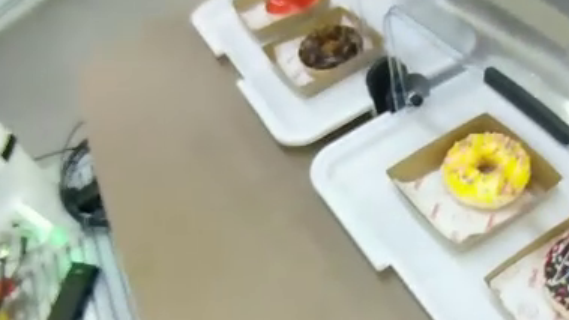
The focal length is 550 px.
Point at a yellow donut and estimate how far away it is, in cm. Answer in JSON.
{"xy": [484, 169], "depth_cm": 58.2}
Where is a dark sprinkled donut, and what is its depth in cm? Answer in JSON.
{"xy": [331, 45], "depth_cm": 72.6}
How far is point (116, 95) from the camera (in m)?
0.844
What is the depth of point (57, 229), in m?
0.882
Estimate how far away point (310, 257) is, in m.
0.587
